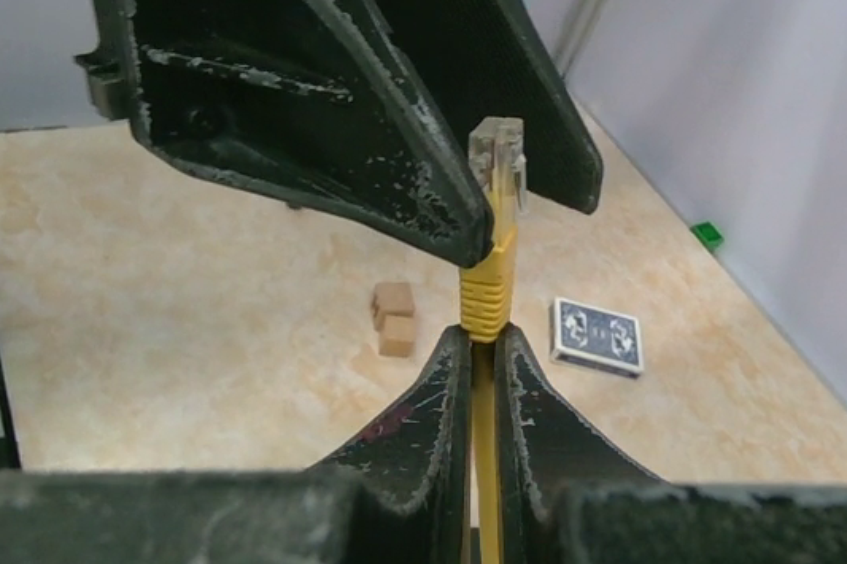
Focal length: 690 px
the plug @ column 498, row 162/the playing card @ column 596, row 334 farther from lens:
the playing card
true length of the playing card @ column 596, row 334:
9 cm
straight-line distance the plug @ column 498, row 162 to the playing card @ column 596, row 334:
54 cm
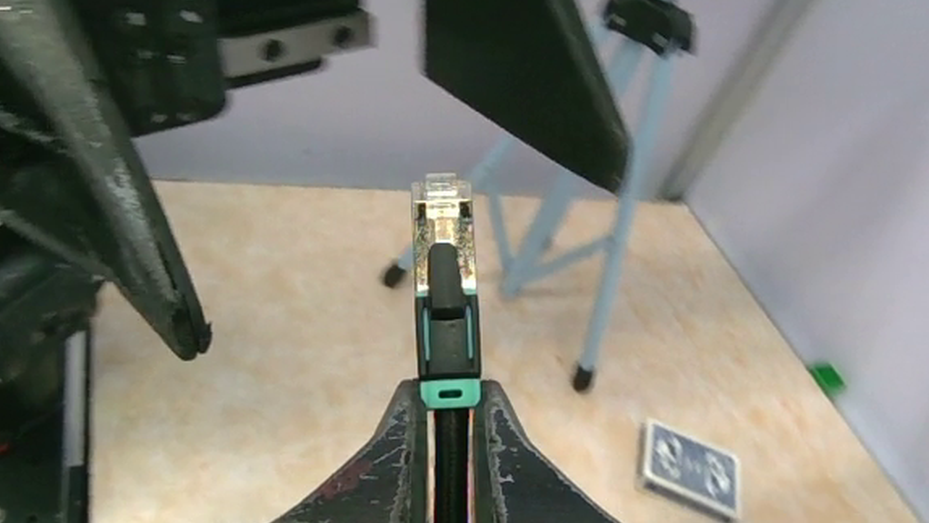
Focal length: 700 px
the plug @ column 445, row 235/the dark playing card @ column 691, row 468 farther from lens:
the dark playing card
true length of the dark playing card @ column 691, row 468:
9 cm
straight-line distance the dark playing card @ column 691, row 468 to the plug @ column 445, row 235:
53 cm
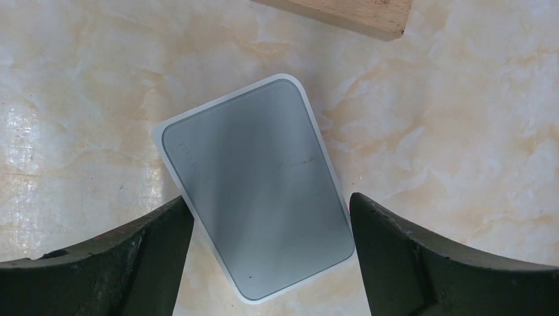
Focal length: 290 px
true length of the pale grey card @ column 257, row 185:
10 cm
